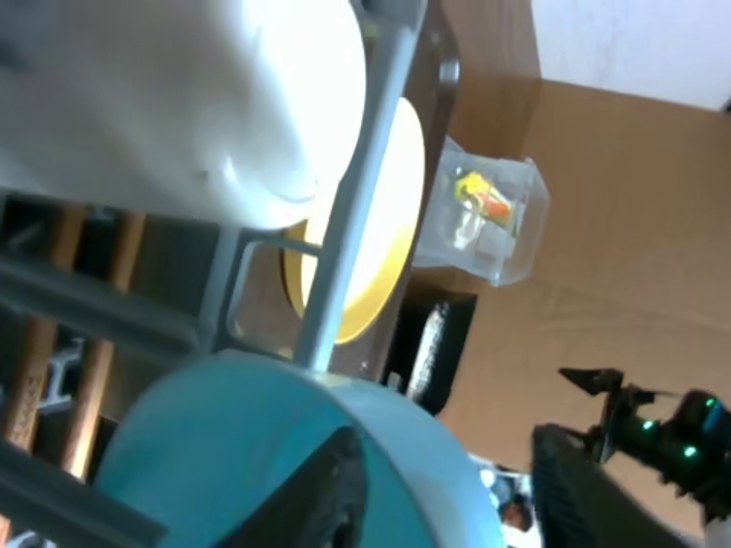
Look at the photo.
**Question:** How far away along the pointing direction is the round yellow plate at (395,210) from the gripper fingertips? Use cm. A rough figure will do.
**Answer:** 34

**Question:** How far left/right must the TCP travel to sit in line with the round yellow plate? Use cm. A rough figure will do. Positive means right.
**Answer:** -4

